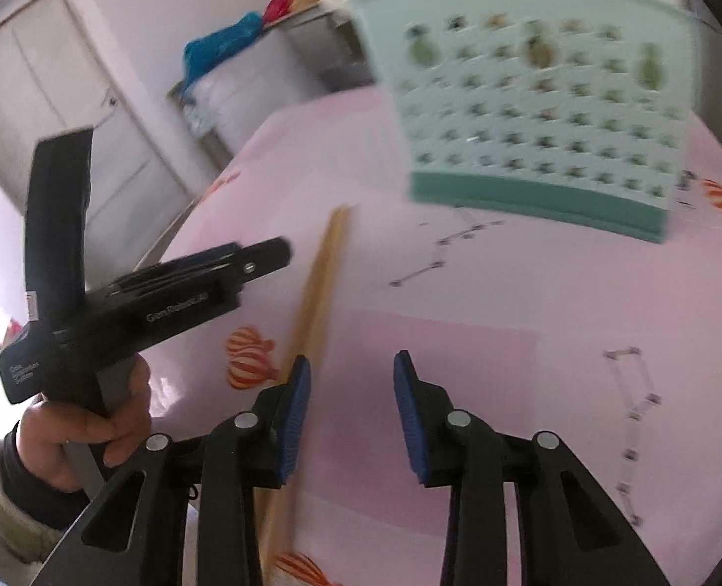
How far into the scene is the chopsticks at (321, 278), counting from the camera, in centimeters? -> 17.9 centimeters.
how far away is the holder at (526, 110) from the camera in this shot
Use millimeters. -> 111 millimeters.
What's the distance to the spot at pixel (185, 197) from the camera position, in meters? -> 1.581 meters.
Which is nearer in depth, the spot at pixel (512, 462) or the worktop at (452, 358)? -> The spot at pixel (512, 462).
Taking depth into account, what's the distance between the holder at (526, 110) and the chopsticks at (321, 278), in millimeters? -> 147 millimeters.
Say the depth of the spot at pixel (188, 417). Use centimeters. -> 14.9 centimeters.
